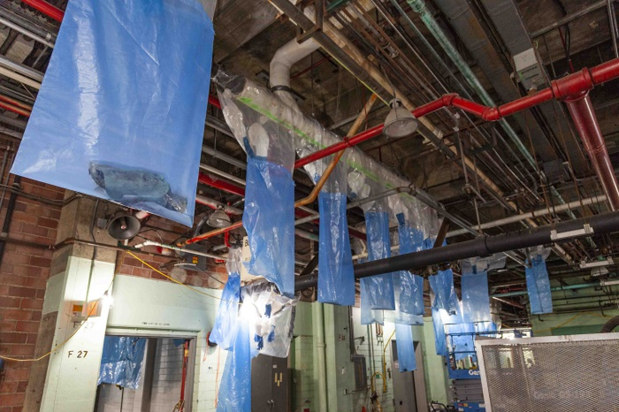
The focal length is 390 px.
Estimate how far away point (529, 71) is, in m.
2.436
